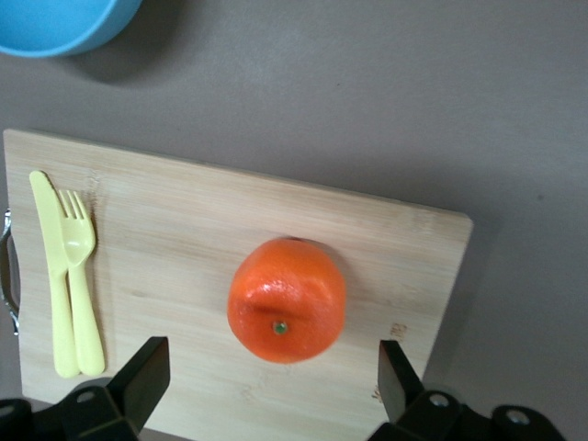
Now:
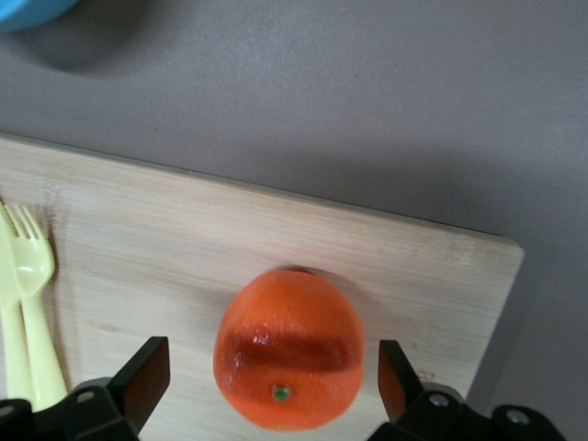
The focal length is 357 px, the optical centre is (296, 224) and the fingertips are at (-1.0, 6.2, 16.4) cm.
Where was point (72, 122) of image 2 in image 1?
[110, 124]
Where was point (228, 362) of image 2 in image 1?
[238, 308]
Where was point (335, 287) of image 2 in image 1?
[323, 253]
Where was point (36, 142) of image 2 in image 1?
[82, 141]
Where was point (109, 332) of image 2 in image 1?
[138, 297]
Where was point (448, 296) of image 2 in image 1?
[415, 260]
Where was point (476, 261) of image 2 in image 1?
[435, 230]
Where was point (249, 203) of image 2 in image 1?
[254, 187]
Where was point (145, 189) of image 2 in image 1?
[170, 177]
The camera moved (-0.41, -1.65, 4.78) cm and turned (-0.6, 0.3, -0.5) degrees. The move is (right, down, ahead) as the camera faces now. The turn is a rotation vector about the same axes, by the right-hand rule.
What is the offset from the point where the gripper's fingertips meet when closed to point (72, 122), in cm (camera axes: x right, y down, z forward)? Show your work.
In image 1: (110, 124)
Lens distortion: small
With the camera's turn undone = (110, 124) rotated by (0.6, -0.3, 0.5) degrees = (108, 118)
Disparity in x = 108 - 72 = 36 px
Pixels from centre = 108 - 296 = -188 px
Depth = (focal length · move right - pixels from centre · move ahead) / disparity = (357 · (-0.41) - (-188) · 4.78) / 36 = (-146.37 - (-898.64)) / 36 = 752.27 / 36 = 20.9 cm
Right of the camera ≈ -13.3 cm
Down from the camera ≈ -6.0 cm
From the fingertips = (right, down, depth) - fingertips = (-13.3, -6.0, 20.9) - (-1.0, 6.2, 16.4) = (-12.3, -12.2, 4.5) cm
Between the fingers? no
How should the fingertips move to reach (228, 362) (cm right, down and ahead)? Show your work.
In image 1: (238, 308)
Lens distortion: small
With the camera's turn undone = (238, 308) rotated by (0.6, -0.3, 0.5) degrees = (236, 304)
Disparity in y = 304 - 362 = -58 px
Pixels from centre = 304 - 224 = 80 px
Depth = (focal length · move down - pixels from centre · move ahead) / disparity = (357 · (-1.65) - 80 · 4.78) / (-58) = (-589.05 - 382.4) / (-58) = -971.45 / (-58) = 16.7 cm
Right of the camera = (x - centre x) · depth / focal length = (228 - 296) · 16.7 / 357 = -3.2 cm
Down from the camera = (y - centre y) · depth / focal length = (362 - 224) · 16.7 / 357 = 6.5 cm
From the fingertips = (right, down, depth) - fingertips = (-3.2, 6.5, 16.7) - (-1.0, 6.2, 16.4) = (-2.2, 0.3, 0.3) cm
Between the fingers? maybe
